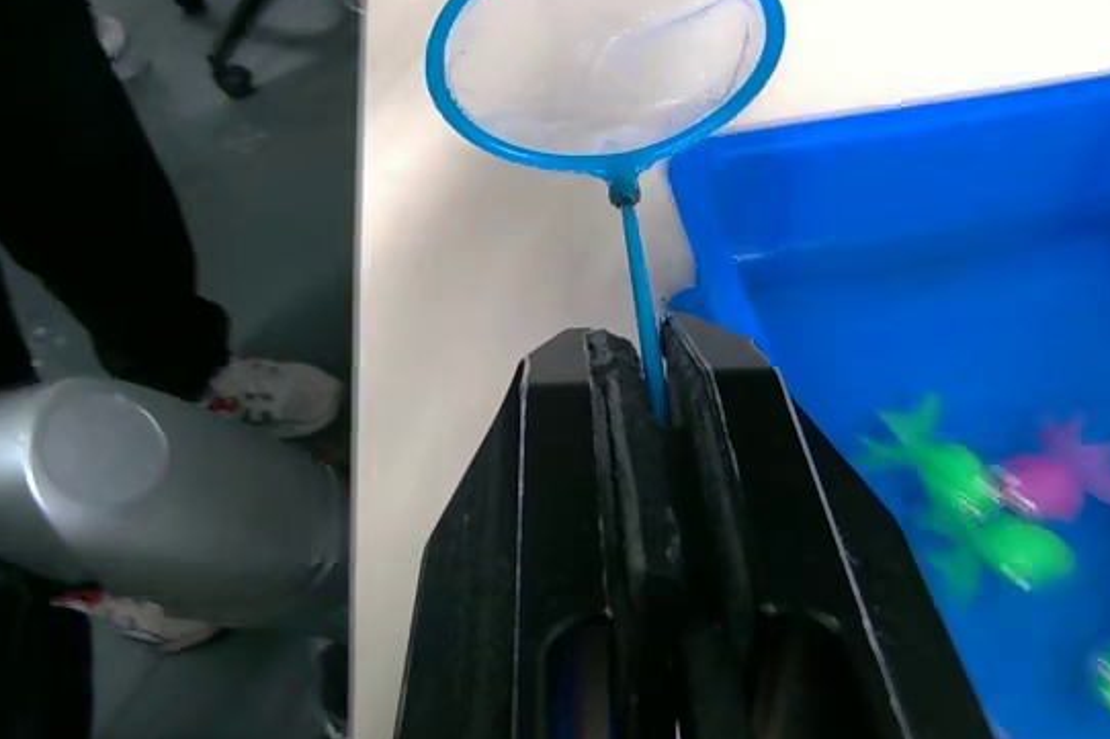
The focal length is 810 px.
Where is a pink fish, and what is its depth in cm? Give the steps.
Location: (1045, 484)
Edge pixels: (1050, 425), (1073, 519)
Size in pixels = sqrt((1073 - 1050)^2 + (519 - 425)^2) = 97 px
Physical size: about 2.9 cm
Depth = focal length * physical size / size in pixels = 810 * 2.9 / 97 = 24.2 cm
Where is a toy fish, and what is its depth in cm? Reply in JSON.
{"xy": [957, 482], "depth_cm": 22.8}
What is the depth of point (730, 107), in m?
0.155
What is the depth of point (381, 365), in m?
0.301
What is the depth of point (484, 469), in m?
0.068
